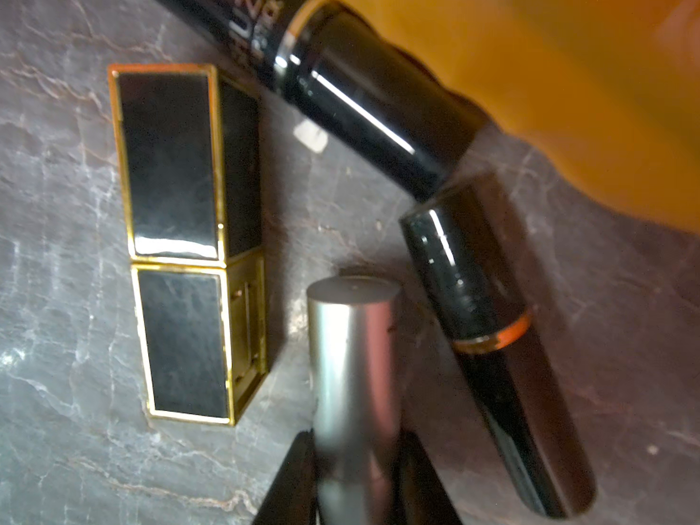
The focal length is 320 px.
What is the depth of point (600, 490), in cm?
9.6
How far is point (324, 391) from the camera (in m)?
0.075
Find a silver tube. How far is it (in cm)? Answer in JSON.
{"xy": [349, 303], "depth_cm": 7.0}
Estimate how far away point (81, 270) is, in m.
0.098
